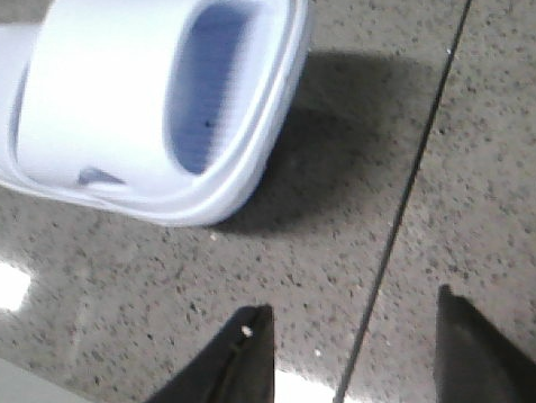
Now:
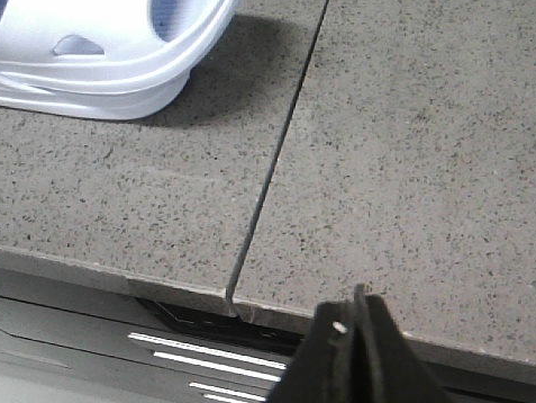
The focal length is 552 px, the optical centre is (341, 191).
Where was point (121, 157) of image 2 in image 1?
[192, 276]
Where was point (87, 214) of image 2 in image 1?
[153, 356]
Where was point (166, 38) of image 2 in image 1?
[200, 165]
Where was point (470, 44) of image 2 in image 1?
out of view
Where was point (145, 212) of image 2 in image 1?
hidden
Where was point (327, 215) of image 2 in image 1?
hidden
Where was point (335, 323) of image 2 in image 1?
on the gripper
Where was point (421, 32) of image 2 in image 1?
out of view
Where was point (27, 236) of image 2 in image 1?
[95, 382]
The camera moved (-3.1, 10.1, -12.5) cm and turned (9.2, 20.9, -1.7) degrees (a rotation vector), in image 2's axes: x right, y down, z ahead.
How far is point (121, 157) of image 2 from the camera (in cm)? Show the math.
Match in image 1: (192, 276)
Lens distortion: small
Without the rotation = (192, 276) rotated by (-9.2, -20.9, 1.7) degrees = (-79, 389)
Disparity in y = 389 - 157 = 232 px
Pixels from centre = 389 - 191 = 198 px
Depth = (focal length × move down - pixels from centre × move ahead) / disparity = (552 × 10.1 - 198 × (-12.5)) / 232 = (5575.2 - (-2475)) / 232 = 8050.2 / 232 = 34.7 cm
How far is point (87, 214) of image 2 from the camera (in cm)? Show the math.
Match in image 1: (153, 356)
Lens distortion: small
Without the rotation = (153, 356) rotated by (-9.2, -20.9, 1.7) degrees = (-154, 503)
Disparity in y = 503 - 214 = 289 px
Pixels from centre = 503 - 191 = 312 px
Depth = (focal length × move down - pixels from centre × move ahead) / disparity = (552 × 10.1 - 312 × (-12.5)) / 289 = (5575.2 - (-3900)) / 289 = 9475.2 / 289 = 32.8 cm
